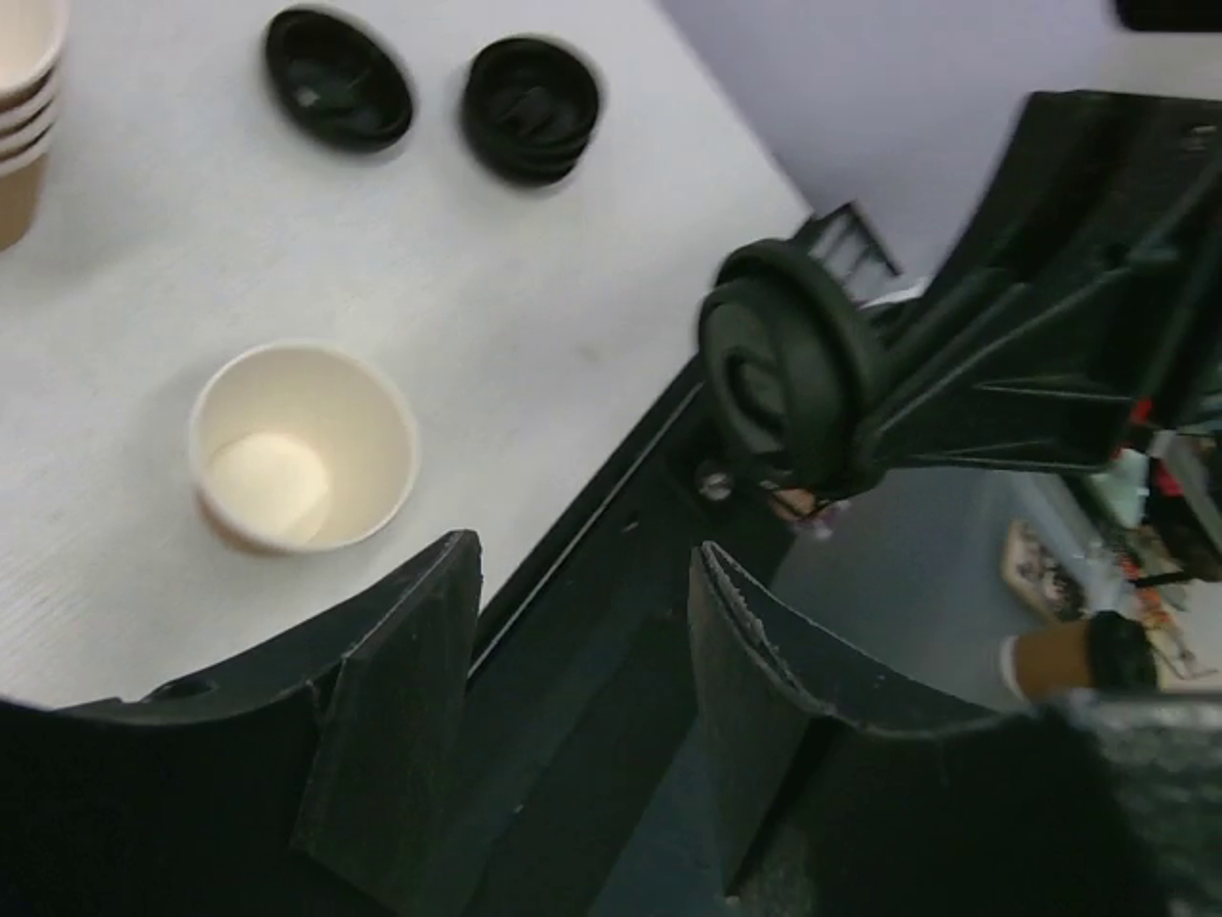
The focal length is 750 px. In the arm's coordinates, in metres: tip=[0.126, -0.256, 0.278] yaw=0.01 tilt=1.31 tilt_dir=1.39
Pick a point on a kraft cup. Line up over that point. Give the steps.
Kraft cup: pixel (302, 449)
Going straight down, the gripper lands at: (281, 665)
Error right in the image ≈ -0.008 m (measured parallel to the ground, though from here the point appears right of the landing spot)
Error up in the image ≈ 0.105 m
Image right, in the arm's axes = (cos(yaw), sin(yaw)) = (cos(0.01), sin(0.01)) = (1.000, 0.010)
Image up, in the arm's axes = (-sin(yaw), cos(yaw)) = (-0.010, 1.000)
Move = error right * image right + error up * image up = -0.008 * (1.000, 0.010) + 0.105 * (-0.010, 1.000) = (-0.009, 0.105) m
Goal = tip + move = (0.126, -0.256) + (-0.009, 0.105) = (0.117, -0.151) m
Length of the move = sqrt((-0.009)^2 + 0.105^2) = 0.105 m
Lined up already (within 0.02 m)? 0.105 >= 0.02, so no
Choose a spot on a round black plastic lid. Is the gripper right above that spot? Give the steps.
Round black plastic lid: pixel (337, 85)
Going straight down, the gripper lands at: (281, 665)
Error right in the image ≈ -0.025 m (measured parallel to the ground, though from here the point appears right of the landing spot)
Error up in the image ≈ 0.335 m
Image right, in the arm's axes = (cos(yaw), sin(yaw)) = (cos(0.01), sin(0.01)) = (1.000, 0.010)
Image up, in the arm's axes = (-sin(yaw), cos(yaw)) = (-0.010, 1.000)
Move = error right * image right + error up * image up = -0.025 * (1.000, 0.010) + 0.335 * (-0.010, 1.000) = (-0.028, 0.335) m
Goal = tip + move = (0.126, -0.256) + (-0.028, 0.335) = (0.098, 0.079) m
Length of the move = sqrt((-0.028)^2 + 0.335^2) = 0.336 m
Lined up (within 0.02 m)? 0.336 >= 0.02, so no
